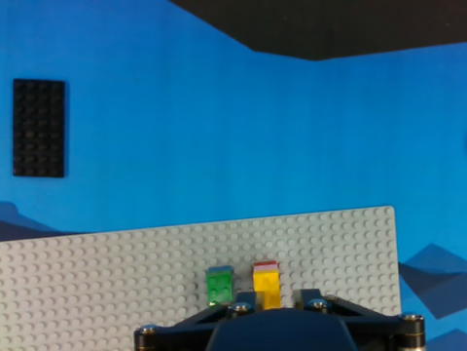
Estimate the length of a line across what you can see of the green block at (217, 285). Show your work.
Actual size ≈ 1.6 cm
Opposite edges: (207, 286), (232, 285)
Size in pixels = √((232 − 207)² + (286 − 285)²) = 25 px
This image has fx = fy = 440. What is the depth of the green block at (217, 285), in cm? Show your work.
Distance from the camera = focal length × actual size / size in pixels = 440 × 1.6 / 25 = 28.2 cm
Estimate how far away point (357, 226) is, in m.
0.314
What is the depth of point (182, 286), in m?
0.305
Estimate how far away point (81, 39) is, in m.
0.292
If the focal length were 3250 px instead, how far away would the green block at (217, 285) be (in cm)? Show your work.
Distance from the camera = focal length × actual size / size in pixels = 3250 × 1.6 / 25 = 208.0 cm
